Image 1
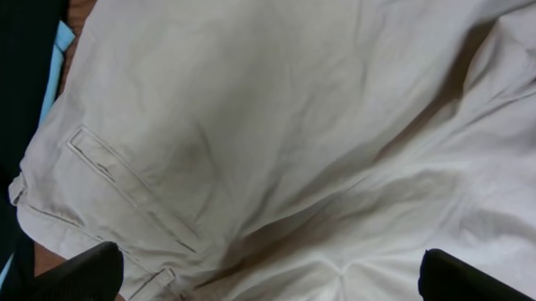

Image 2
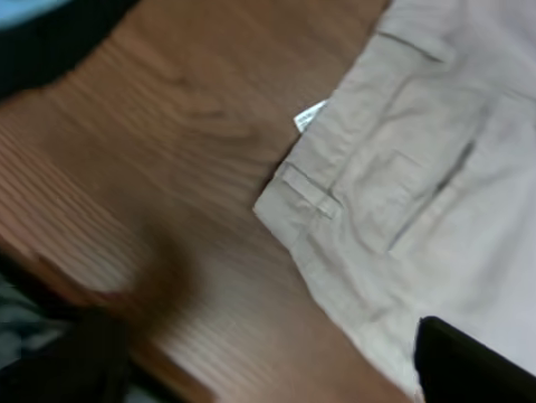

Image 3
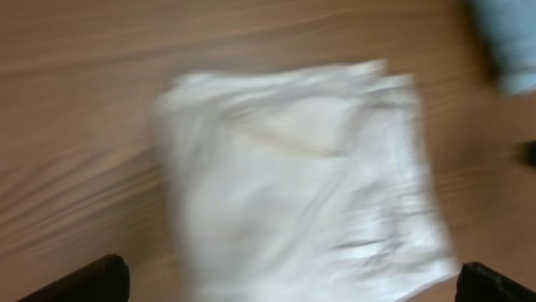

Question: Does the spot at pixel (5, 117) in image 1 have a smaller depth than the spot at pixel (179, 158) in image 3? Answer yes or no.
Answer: Yes.

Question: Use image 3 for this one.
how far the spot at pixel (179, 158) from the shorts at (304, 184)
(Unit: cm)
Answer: 14.1

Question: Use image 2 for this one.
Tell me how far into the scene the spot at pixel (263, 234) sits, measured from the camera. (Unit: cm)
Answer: 28.4

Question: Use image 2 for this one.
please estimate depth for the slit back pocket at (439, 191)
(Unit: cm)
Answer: 27.7

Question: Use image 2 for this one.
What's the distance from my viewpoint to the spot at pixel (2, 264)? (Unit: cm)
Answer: 26.9

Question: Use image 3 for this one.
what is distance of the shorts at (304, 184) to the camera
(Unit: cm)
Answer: 39.3

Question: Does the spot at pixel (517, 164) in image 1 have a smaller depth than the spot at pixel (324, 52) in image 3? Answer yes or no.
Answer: Yes.

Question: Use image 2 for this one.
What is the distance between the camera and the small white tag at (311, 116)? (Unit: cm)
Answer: 27.5

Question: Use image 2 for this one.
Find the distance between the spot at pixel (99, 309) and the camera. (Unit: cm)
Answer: 29.4

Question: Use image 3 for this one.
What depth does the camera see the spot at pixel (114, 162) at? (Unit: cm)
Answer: 35.5

